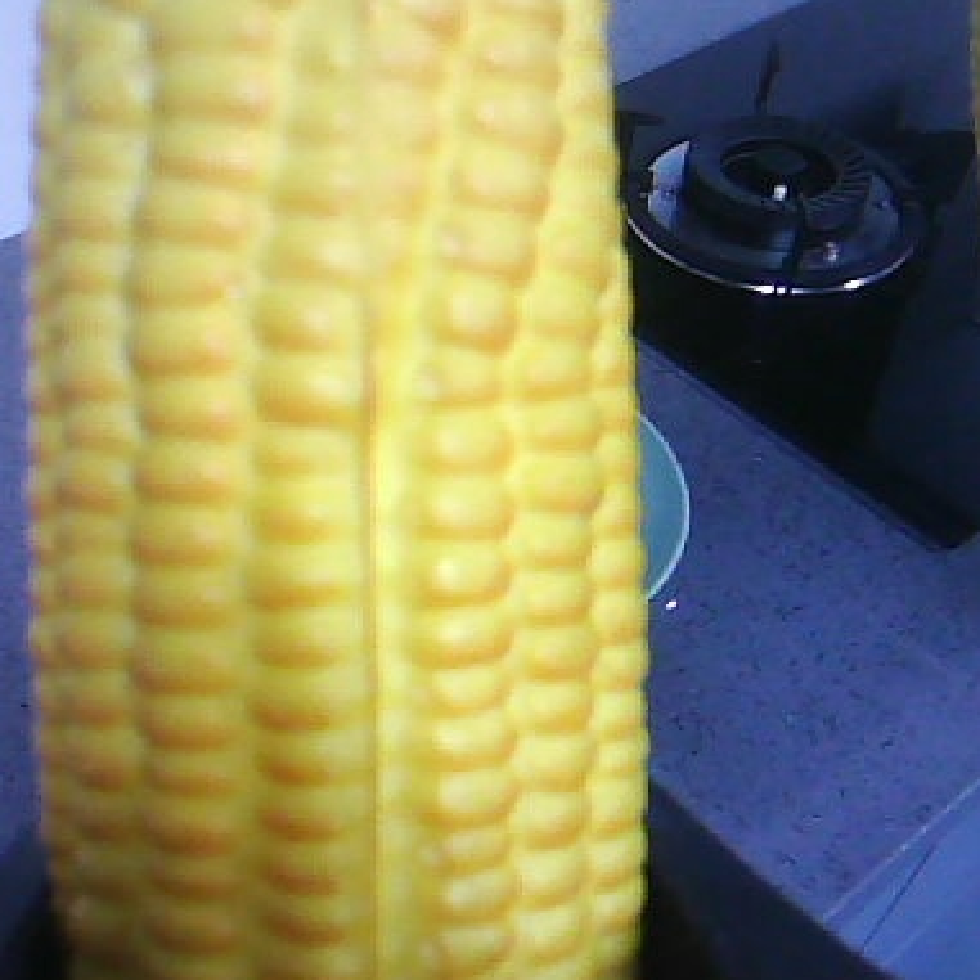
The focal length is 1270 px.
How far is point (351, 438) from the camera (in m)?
0.084
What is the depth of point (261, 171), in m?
0.082
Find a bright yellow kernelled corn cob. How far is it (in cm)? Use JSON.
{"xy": [338, 631], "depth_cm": 8.5}
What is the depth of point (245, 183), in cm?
8.3
